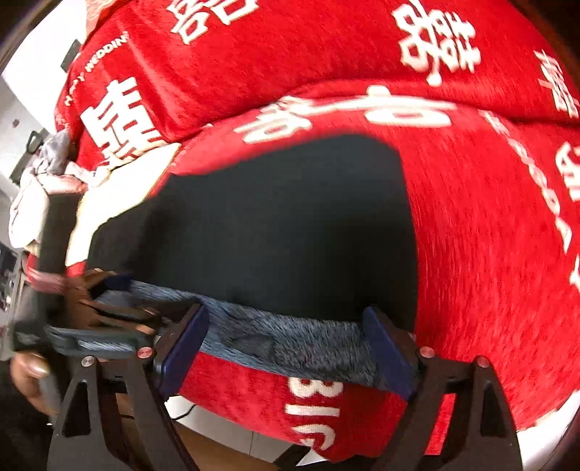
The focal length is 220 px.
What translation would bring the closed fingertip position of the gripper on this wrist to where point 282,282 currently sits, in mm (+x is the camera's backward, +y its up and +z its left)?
(-22, 12, 3)

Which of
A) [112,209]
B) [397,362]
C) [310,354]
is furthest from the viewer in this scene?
[112,209]

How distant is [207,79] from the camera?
0.353m

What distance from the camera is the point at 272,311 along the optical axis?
143 mm

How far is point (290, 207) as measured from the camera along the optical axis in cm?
17.9

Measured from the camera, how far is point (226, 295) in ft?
0.529

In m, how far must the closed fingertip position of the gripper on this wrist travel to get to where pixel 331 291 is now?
0.030

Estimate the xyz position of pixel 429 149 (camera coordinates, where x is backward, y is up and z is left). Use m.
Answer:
(-0.184, 0.102, -0.152)

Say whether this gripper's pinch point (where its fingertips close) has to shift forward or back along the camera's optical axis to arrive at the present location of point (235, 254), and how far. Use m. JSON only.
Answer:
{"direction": "forward", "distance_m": 0.047}

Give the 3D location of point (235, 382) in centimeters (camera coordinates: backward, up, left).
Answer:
(-15.5, -11.0, 4.0)

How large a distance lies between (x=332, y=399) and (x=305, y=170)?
0.189 meters

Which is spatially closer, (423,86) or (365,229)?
(365,229)

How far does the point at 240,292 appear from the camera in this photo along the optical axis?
15.8cm

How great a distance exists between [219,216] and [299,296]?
0.369ft

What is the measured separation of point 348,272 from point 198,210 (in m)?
0.163

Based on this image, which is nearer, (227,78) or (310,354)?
(310,354)

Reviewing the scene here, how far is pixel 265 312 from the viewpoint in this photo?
145 millimetres

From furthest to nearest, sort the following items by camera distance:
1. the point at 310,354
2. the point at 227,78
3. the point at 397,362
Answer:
the point at 227,78, the point at 310,354, the point at 397,362

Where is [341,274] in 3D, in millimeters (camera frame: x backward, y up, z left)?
(-140, -18, -36)

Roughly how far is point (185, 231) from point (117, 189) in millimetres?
486

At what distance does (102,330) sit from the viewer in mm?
97

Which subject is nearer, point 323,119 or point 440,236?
point 440,236

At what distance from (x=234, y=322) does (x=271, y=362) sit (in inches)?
1.55

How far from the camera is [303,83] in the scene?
13.38 inches

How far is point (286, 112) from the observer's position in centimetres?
33.5

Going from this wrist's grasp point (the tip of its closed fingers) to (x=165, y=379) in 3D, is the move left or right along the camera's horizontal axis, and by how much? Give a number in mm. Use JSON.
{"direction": "left", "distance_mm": 42}
